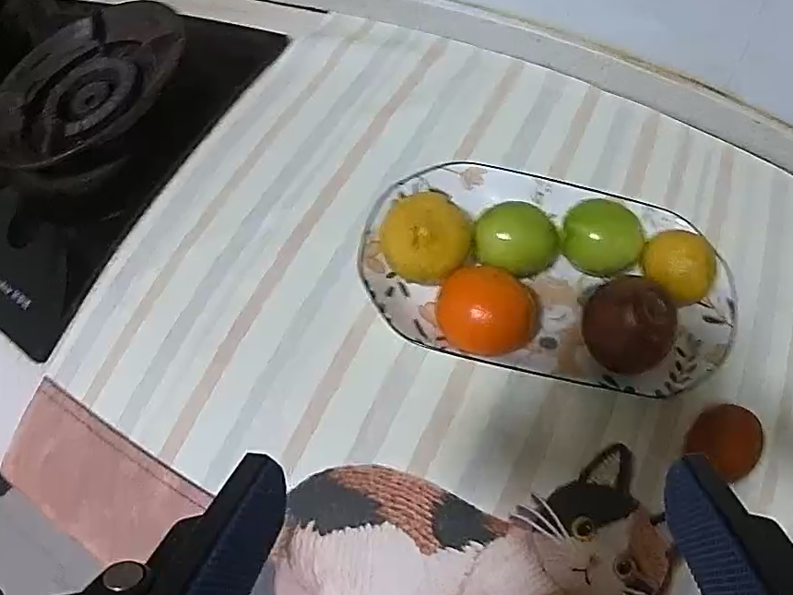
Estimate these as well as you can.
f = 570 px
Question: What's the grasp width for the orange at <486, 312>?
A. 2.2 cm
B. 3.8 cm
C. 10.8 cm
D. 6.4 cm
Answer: D

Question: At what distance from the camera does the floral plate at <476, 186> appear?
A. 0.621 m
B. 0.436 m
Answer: B

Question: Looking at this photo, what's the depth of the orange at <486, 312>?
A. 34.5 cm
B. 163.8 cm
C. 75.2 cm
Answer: A

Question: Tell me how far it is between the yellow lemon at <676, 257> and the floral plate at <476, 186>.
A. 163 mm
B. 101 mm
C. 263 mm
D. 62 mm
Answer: A

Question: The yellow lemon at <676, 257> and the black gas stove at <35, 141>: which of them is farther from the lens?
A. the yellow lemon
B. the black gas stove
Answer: B

